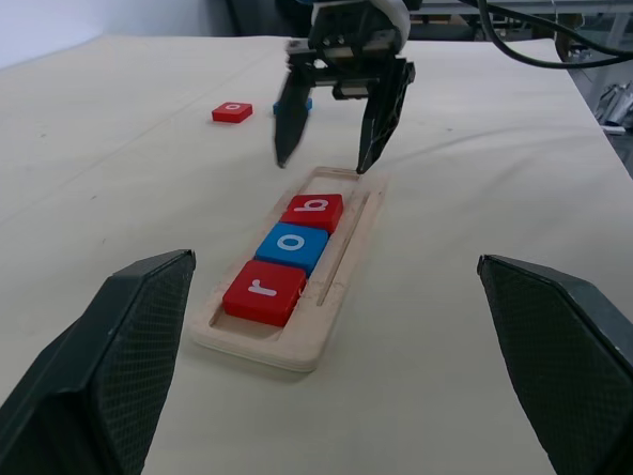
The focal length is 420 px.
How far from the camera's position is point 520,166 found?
32.5 cm

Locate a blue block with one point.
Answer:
(309,104)

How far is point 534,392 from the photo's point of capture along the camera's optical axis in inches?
3.19

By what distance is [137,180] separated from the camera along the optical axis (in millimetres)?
330

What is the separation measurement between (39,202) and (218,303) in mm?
199

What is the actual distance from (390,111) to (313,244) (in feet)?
0.329

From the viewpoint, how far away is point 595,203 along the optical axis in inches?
10.96

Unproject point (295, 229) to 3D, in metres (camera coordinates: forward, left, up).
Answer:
(0.238, 0.012, 0.004)

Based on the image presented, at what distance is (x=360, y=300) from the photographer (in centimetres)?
21.4

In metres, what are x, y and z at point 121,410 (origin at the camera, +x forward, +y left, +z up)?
(0.065, 0.030, -0.027)

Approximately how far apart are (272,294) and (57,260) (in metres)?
0.146

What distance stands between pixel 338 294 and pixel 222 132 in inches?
10.11

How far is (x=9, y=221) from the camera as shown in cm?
28.6

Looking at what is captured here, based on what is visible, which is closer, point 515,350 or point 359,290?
point 515,350

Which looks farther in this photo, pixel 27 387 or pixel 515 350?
pixel 515 350

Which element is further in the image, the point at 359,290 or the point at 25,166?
the point at 25,166

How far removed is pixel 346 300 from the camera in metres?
0.213

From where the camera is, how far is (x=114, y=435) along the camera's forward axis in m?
0.062
